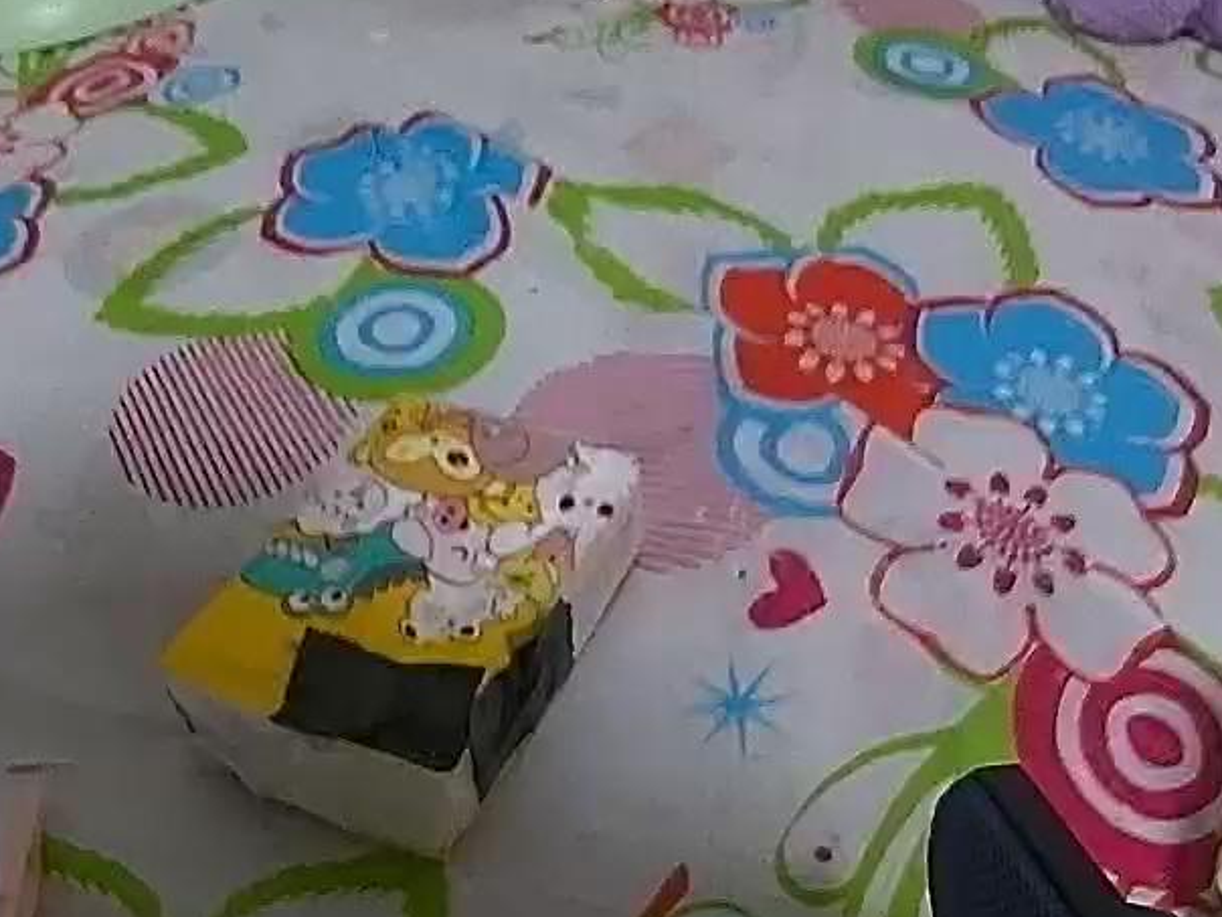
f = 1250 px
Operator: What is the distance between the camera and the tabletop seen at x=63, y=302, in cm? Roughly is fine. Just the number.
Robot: 30
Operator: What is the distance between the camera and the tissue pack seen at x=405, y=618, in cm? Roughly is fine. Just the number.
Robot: 19
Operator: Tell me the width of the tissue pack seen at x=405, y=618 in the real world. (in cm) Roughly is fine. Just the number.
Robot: 5
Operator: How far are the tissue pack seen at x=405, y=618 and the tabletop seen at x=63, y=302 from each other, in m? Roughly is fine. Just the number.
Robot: 0.16
